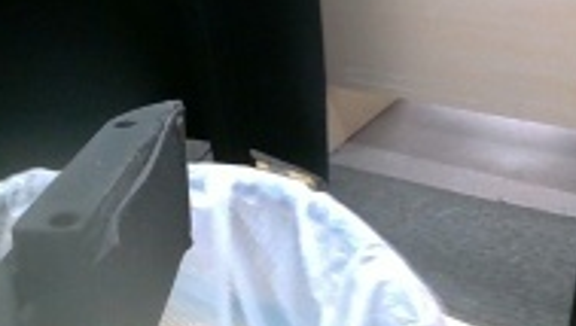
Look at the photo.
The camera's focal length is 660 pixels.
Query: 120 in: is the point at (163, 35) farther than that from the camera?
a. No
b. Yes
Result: a. No
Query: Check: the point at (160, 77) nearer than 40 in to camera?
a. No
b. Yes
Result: a. No
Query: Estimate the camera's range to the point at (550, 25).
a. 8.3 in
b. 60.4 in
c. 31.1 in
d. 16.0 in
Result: b. 60.4 in
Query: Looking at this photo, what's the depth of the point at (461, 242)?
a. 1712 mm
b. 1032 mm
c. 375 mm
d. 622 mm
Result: a. 1712 mm
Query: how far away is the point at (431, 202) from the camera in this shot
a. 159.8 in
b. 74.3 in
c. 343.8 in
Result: b. 74.3 in
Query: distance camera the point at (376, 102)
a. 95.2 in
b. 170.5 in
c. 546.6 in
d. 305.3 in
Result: a. 95.2 in
